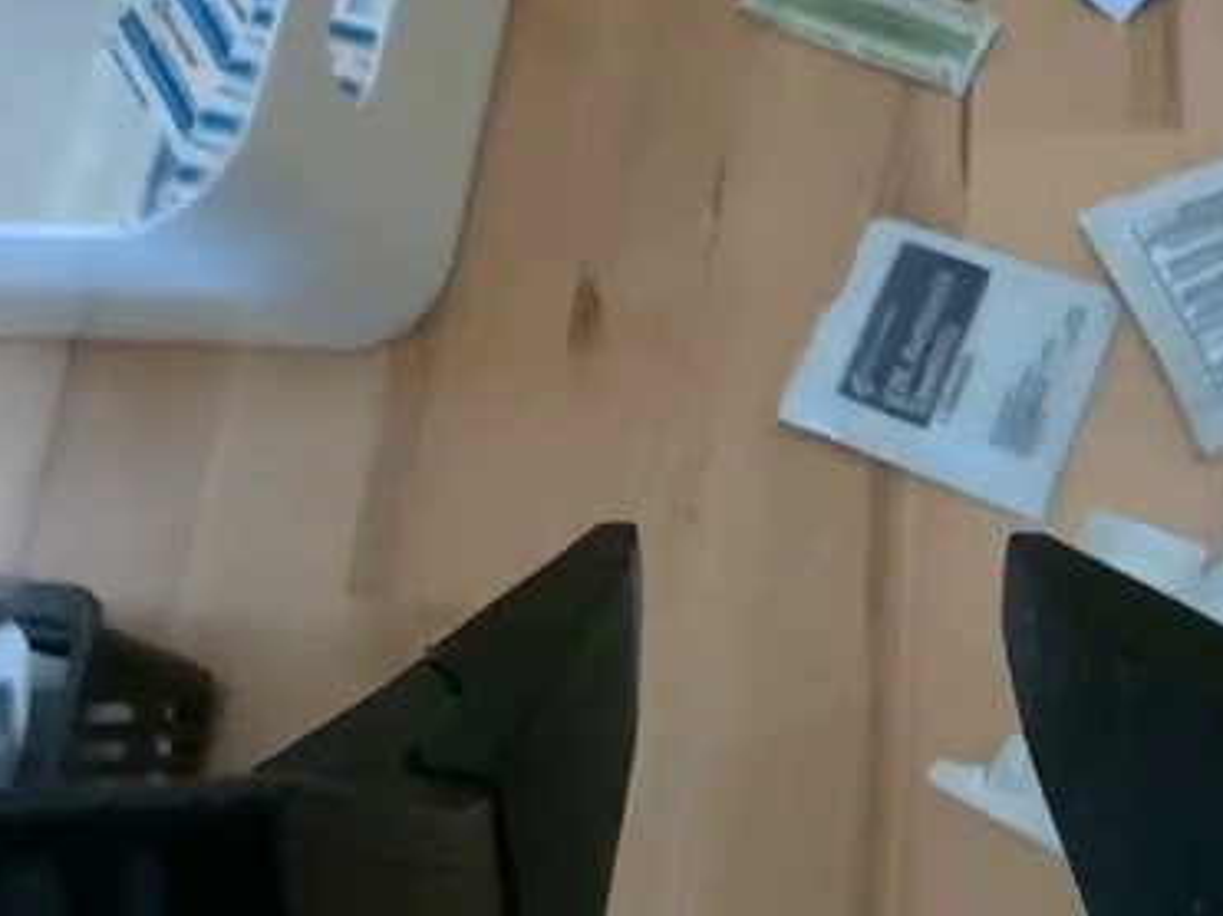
From this photo, how wide is the white printed square?
a) 19.1 centimeters
b) 10.2 centimeters
c) 3.0 centimeters
d) 5.5 centimeters
d
Depth to the pale green strip, please.
a) 6.0 centimeters
b) 15.4 centimeters
c) 24.8 centimeters
d) 9.6 centimeters
c
